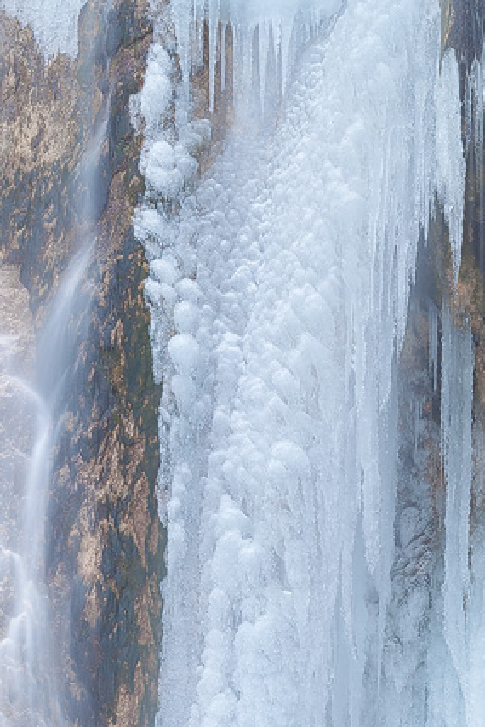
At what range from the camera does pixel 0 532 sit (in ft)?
30.7

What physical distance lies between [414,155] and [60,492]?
305 cm

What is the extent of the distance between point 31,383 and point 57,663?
6.27ft

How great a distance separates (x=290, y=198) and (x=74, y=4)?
7.71ft

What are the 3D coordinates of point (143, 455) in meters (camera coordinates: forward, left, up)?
(9.01, 0.61, -0.57)

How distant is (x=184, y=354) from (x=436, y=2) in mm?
2632

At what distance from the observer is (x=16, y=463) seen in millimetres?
9545

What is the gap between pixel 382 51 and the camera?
9141mm

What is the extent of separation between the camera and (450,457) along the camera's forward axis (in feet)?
31.3

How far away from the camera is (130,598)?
890 centimetres

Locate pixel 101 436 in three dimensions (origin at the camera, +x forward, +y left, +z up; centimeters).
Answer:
(918, 88, -46)

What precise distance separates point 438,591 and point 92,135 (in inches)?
153

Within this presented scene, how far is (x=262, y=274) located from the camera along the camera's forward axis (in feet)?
30.7

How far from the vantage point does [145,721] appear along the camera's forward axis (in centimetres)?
875

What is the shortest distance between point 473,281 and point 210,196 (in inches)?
70.1

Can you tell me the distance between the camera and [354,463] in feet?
29.9

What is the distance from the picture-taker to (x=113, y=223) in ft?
31.2

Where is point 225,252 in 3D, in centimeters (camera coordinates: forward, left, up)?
(947, 11, 71)
